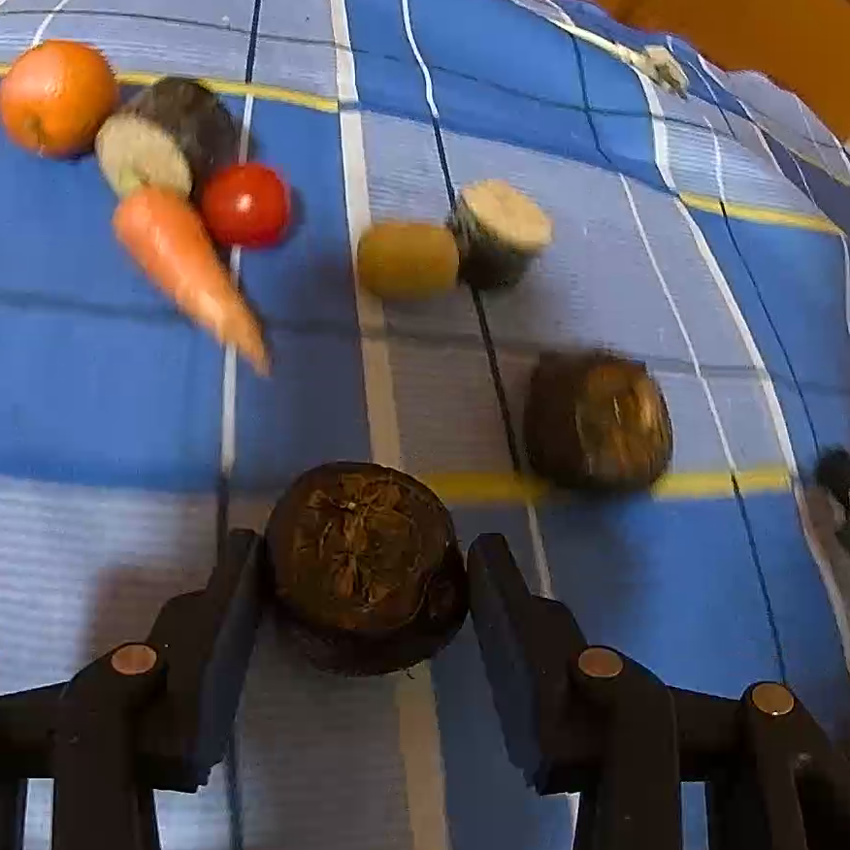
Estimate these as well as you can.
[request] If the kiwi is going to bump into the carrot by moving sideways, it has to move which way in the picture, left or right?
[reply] left
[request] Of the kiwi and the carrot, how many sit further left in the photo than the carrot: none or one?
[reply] none
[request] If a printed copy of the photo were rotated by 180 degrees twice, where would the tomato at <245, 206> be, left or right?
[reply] left
